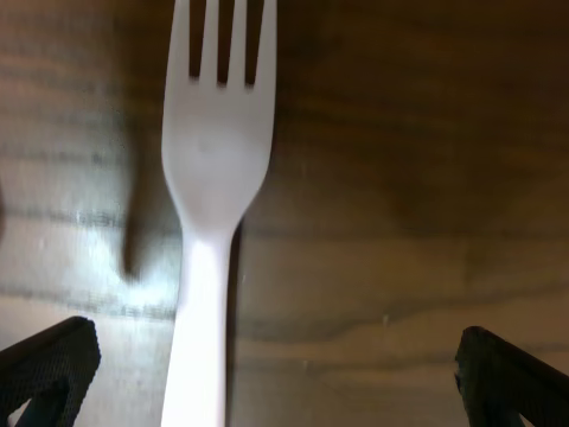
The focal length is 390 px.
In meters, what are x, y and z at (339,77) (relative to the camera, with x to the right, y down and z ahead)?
(0.013, -0.032, 0.091)

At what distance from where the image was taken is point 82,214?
10.1 centimetres

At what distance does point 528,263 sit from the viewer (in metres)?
0.117

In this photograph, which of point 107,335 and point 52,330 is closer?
point 52,330

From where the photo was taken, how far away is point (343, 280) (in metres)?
0.115

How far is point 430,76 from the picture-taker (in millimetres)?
92

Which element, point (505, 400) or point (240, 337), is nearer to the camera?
point (505, 400)

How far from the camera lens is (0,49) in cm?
8.4

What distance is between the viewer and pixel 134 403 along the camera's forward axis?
131 millimetres

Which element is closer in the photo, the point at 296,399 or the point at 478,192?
the point at 478,192

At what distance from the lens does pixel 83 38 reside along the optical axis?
8.4 cm

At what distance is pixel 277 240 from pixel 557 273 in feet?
0.285

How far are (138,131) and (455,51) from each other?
78 mm

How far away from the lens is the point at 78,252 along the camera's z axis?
106mm

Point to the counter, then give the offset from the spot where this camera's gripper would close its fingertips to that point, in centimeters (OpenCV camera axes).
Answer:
[432, 178], offset (4.2, -4.4, 0.8)

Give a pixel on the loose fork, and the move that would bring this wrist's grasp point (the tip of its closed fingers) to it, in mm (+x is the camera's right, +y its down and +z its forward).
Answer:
(209, 166), offset (-16, -46, -1)

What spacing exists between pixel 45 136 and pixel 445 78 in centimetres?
9.8

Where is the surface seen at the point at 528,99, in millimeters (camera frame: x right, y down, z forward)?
(60, -28, 96)

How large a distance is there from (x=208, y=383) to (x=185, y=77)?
0.311 ft
